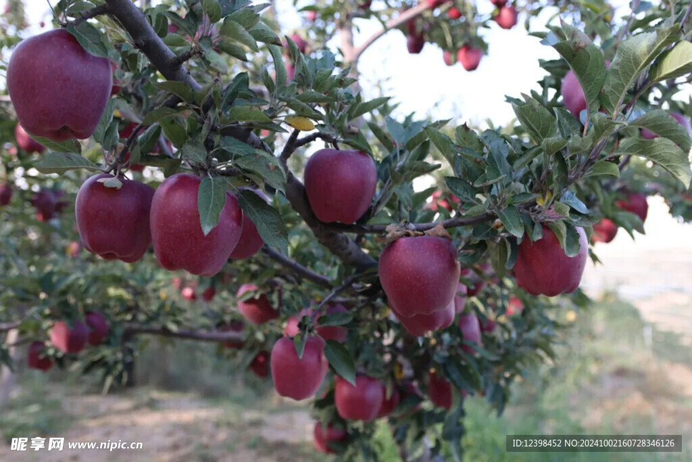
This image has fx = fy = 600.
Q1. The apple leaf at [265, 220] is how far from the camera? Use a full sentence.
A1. The z-distance from the camera to the apple leaf at [265, 220] is 493 mm.

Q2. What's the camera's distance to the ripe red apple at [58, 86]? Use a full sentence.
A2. The ripe red apple at [58, 86] is at a depth of 449 mm.

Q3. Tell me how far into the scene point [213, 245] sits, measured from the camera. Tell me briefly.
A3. The distance between the lens and point [213, 245] is 478 mm.

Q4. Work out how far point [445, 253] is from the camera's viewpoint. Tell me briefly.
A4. The distance from the camera to point [445, 253] is 539 mm.

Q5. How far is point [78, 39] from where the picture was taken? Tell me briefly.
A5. The depth at point [78, 39] is 452 mm.

